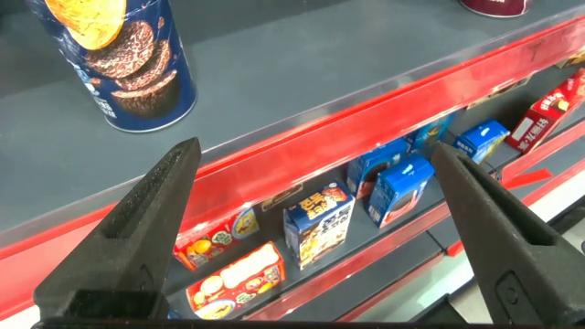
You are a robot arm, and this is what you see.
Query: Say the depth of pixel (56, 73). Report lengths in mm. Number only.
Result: 250
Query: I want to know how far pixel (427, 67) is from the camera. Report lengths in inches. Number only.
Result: 10.2
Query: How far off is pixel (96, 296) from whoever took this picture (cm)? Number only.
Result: 6.6
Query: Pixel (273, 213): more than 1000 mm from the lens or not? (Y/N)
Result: N
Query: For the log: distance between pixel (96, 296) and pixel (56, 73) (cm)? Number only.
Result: 26.6
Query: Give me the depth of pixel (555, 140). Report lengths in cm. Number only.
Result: 79.0
